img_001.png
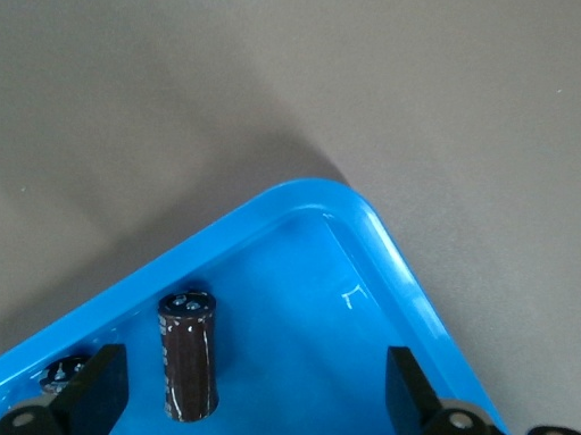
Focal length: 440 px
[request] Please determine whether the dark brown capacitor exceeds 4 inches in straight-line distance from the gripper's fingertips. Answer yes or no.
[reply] no
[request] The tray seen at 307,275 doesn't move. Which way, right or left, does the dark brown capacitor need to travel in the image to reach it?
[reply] right
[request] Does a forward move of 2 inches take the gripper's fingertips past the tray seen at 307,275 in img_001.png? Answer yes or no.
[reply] no
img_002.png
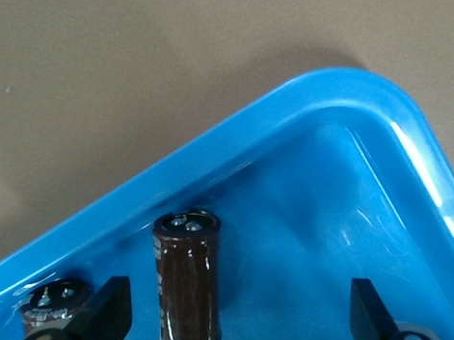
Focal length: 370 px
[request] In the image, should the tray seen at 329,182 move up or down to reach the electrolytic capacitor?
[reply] down
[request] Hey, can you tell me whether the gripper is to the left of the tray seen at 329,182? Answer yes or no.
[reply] yes
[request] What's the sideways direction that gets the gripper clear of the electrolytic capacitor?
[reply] right
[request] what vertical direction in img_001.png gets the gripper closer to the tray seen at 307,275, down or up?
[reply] up
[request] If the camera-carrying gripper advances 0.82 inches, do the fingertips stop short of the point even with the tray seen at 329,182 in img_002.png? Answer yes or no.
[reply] no
